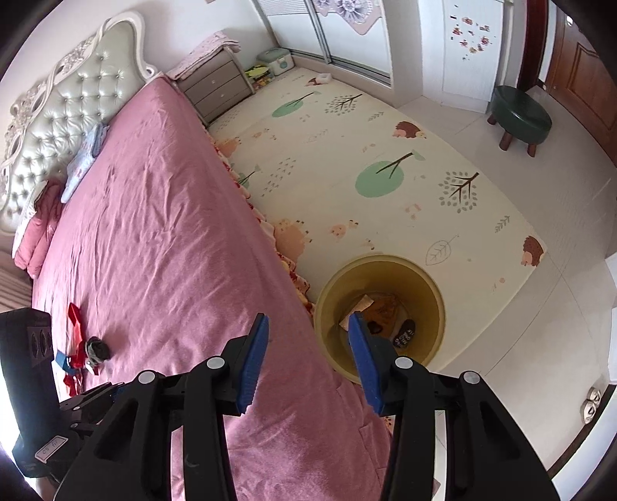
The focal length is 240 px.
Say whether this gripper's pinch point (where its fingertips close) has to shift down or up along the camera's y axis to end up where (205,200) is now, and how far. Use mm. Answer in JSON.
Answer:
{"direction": "up", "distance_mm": 146}

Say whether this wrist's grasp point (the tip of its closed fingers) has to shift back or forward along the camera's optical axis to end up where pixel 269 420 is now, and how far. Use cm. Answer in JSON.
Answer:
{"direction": "forward", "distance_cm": 9.3}

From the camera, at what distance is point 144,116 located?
0.713 metres

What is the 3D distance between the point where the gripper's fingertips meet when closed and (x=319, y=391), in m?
0.196

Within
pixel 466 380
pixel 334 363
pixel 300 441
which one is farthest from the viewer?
pixel 334 363

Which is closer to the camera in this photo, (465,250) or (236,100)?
(465,250)

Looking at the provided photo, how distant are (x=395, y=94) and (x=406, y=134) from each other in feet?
0.844

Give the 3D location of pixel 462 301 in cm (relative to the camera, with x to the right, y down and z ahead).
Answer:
(51.6, 14.2, 65.5)

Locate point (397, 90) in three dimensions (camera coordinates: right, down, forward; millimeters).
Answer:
(457, -850, 904)

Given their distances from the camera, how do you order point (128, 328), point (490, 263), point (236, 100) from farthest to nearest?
point (236, 100)
point (490, 263)
point (128, 328)

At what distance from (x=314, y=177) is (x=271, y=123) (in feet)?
1.785

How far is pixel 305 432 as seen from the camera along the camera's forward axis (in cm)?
21.5

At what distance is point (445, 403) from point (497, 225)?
3.049 ft

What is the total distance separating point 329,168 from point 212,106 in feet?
3.499

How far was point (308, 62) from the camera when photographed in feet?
4.122

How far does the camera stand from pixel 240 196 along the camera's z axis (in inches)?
25.35

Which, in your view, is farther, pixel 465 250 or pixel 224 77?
pixel 224 77

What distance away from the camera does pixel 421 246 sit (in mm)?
755

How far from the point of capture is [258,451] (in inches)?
8.13

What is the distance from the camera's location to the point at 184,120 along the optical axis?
687mm

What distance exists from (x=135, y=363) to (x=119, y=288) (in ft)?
0.550

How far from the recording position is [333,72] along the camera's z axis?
115.2cm

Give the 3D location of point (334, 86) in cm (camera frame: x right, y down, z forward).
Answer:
(16.9, -107.4, 117.7)

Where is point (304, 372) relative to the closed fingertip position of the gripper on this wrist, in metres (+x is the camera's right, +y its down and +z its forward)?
(-0.004, 0.108, 0.148)

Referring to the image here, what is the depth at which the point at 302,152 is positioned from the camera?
3.389 ft

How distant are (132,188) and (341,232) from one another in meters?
0.703

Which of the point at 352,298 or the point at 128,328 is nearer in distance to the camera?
the point at 128,328
